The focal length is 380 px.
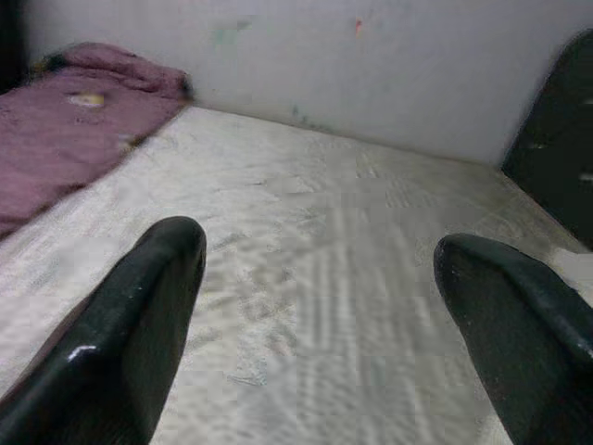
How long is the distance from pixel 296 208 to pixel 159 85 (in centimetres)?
72.2

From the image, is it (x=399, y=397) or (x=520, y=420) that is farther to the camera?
(x=399, y=397)

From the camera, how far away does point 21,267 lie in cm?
57.3

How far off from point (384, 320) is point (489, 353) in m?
0.577

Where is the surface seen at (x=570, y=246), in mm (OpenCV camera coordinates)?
(744, 64, 1019)

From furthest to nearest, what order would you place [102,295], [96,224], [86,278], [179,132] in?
[179,132]
[96,224]
[86,278]
[102,295]

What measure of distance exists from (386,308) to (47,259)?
0.565 meters

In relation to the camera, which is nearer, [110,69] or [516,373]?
[516,373]

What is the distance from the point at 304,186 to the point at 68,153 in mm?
556

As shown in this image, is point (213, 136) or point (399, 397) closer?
point (399, 397)

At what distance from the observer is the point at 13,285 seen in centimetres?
54.2

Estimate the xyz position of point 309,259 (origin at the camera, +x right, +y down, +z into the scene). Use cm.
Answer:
(2.1, 7.1, 73.3)

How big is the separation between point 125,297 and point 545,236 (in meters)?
1.213

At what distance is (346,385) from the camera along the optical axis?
0.508 metres

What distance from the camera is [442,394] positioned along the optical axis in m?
0.527

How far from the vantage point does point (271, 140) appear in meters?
1.222

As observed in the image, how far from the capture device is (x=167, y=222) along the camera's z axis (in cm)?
9.3

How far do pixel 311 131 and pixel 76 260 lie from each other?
0.969 metres

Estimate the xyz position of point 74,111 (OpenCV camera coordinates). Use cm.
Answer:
(-61.4, -30.5, 102.8)

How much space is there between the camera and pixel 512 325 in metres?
0.070

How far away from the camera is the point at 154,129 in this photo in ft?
3.555

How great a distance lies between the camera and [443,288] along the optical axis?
100mm

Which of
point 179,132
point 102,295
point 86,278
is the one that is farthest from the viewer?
point 179,132
